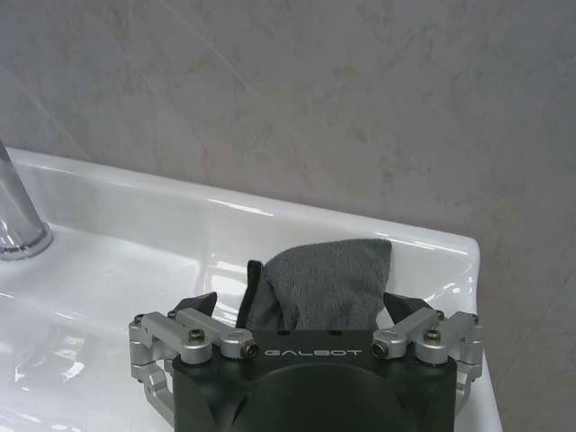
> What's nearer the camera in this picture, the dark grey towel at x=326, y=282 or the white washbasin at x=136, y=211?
dark grey towel
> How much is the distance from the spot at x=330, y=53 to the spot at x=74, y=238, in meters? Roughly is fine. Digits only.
0.29
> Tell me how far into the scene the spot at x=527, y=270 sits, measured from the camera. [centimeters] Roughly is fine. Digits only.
27
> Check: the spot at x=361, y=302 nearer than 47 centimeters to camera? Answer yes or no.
yes
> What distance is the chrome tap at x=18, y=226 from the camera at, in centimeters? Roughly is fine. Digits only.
31
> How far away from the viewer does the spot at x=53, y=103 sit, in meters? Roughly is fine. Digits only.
0.32
